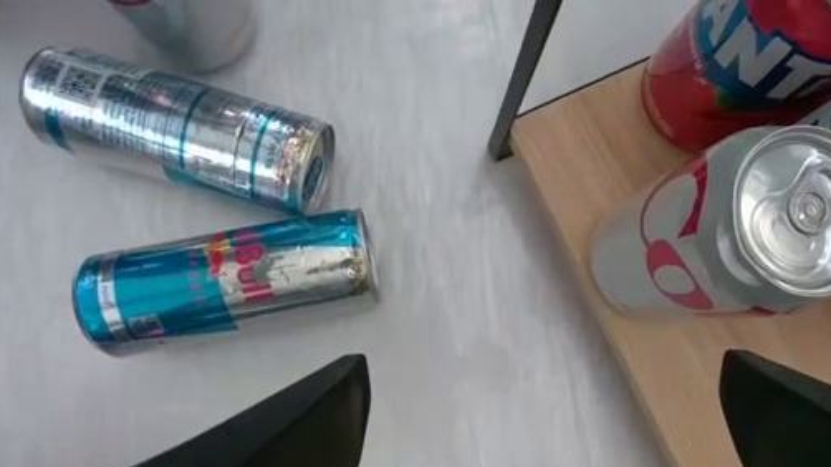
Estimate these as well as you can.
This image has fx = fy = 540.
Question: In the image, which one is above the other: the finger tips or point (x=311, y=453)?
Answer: the finger tips

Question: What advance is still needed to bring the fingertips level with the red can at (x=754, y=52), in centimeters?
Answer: roughly 12.4 centimeters

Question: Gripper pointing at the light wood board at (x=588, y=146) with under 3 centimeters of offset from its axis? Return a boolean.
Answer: false

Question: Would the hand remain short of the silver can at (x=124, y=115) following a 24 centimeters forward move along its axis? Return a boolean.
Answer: false

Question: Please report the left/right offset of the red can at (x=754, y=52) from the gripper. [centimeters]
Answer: right by 8.8 centimeters

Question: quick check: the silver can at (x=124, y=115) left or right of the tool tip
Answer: left

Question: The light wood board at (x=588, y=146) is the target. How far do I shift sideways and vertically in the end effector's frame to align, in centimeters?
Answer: right by 4.1 centimeters / up by 3.1 centimeters

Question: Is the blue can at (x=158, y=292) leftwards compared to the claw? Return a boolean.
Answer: true

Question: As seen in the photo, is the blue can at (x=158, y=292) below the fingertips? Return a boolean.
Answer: false

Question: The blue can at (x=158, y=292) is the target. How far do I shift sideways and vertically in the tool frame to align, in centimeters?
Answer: left by 16.6 centimeters / down by 2.9 centimeters

